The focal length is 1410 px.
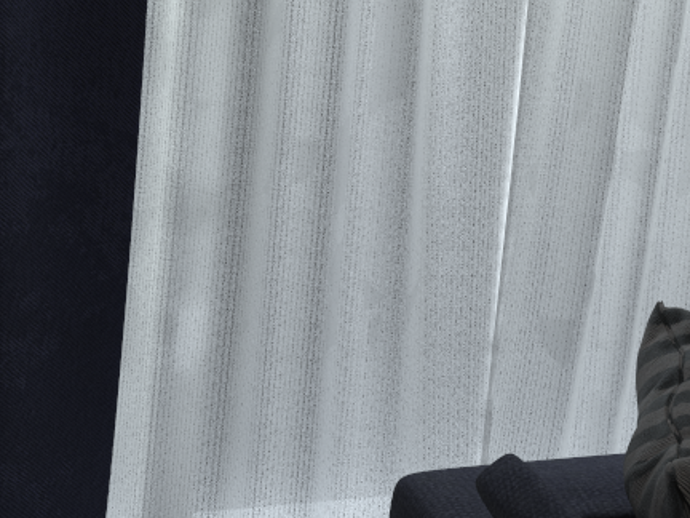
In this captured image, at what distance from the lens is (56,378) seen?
80.9 inches

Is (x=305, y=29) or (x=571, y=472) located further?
(x=305, y=29)

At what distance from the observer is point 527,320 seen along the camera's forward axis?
7.69ft

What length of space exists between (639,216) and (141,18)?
35.1 inches

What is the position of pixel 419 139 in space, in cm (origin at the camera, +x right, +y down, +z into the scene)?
(11, -18, 216)

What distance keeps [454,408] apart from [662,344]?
743 mm

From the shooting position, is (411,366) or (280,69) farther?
(411,366)

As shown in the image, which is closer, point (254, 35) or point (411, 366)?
point (254, 35)

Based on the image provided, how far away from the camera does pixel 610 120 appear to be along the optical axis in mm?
2216

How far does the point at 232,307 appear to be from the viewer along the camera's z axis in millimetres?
2139

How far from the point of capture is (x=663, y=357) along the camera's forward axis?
1590 mm

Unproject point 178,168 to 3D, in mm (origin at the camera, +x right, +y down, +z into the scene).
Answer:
(-244, -135, 2123)

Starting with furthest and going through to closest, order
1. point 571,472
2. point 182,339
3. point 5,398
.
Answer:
point 182,339 > point 5,398 > point 571,472

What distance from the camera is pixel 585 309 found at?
230cm

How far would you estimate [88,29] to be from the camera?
6.35ft

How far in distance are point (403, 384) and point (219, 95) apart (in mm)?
547

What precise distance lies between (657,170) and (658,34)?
226mm

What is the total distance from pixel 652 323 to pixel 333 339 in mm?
679

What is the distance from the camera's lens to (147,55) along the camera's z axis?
2006 millimetres

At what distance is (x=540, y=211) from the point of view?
2.30 metres

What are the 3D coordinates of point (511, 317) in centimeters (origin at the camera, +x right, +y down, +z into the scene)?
(27, 10, 232)

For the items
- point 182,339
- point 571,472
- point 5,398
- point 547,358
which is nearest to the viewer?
point 571,472

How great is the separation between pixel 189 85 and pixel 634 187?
0.76m
